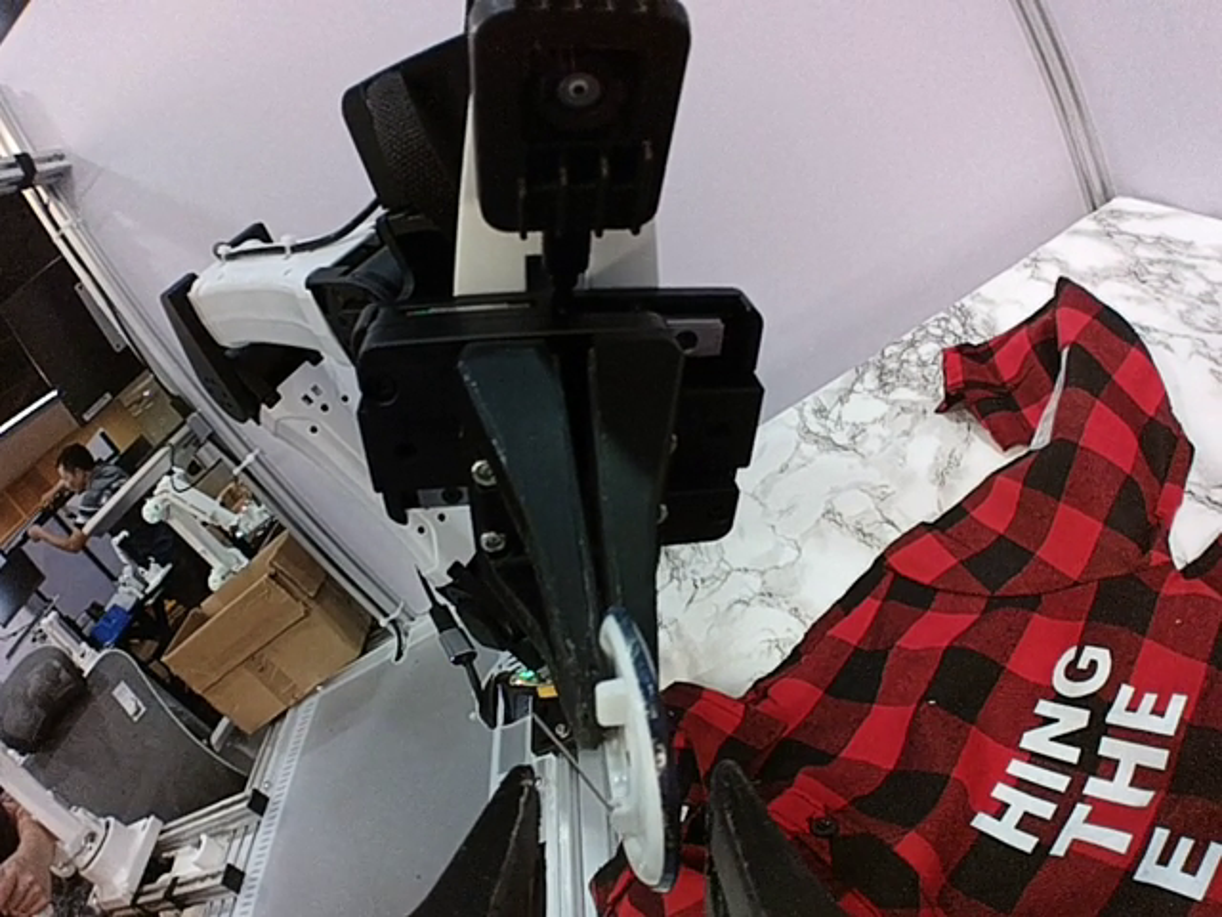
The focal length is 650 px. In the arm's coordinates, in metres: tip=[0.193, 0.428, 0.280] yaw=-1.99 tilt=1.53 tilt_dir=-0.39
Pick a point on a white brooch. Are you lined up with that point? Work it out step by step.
White brooch: at (634, 765)
Spot straight below the gripper: (620, 791)
Gap right in the picture ≈ 0.010 m
Gap up in the picture ≈ -0.004 m
Picture right, in the arm's axes = (cos(yaw), sin(yaw)) = (cos(-1.99), sin(-1.99)) = (-0.407, -0.913)
Picture up, in the arm's axes = (-sin(yaw), cos(yaw)) = (0.913, -0.407)
Move = gap right * picture right + gap up * picture up = 0.010 * (-0.407, -0.913) + (-0.004) * (0.913, -0.407) = (-0.008, -0.008) m
Goal = tip + move = (0.193, 0.428) + (-0.008, -0.008) = (0.185, 0.420) m
Length of the move = sqrt((-0.008)^2 + (-0.008)^2) = 0.011 m
Lined up (within 0.02 m)? 0.011 < 0.02, so yes
